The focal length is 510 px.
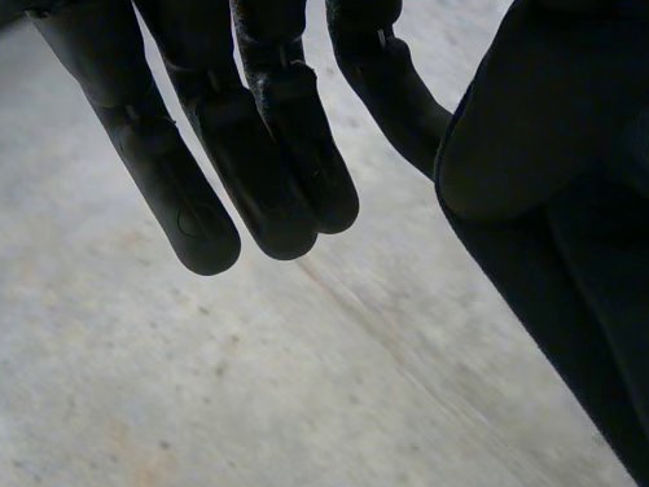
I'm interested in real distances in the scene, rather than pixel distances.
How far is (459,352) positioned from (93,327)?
18.85 inches

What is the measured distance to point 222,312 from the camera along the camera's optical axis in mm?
659

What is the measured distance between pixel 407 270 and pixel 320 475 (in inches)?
10.39

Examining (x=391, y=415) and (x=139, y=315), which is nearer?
(x=391, y=415)

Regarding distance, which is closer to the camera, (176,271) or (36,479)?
(36,479)

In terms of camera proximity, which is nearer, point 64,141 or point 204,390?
point 204,390

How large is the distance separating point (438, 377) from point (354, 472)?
0.14m

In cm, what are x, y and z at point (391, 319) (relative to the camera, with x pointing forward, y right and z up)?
(60.7, 8.1, -9.2)

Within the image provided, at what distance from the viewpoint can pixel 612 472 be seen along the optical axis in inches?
18.61

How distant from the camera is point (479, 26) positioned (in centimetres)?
86.5

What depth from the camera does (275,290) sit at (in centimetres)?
66.2

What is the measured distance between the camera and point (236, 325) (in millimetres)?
645

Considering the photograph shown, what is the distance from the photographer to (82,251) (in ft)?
2.52

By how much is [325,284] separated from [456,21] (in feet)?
1.78

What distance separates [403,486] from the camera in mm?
504

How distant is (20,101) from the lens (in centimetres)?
101.6

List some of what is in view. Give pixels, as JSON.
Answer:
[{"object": "garment", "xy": [627, 275]}]

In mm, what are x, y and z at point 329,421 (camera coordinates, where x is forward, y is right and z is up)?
(555, 6, -198)
